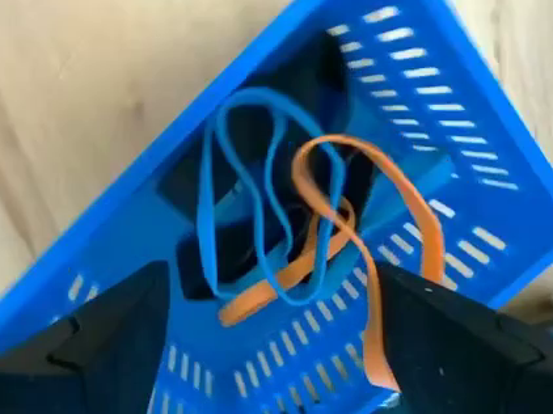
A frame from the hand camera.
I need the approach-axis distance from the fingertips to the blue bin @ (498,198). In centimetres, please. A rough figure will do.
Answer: 4 cm
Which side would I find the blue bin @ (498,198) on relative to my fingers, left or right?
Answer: right
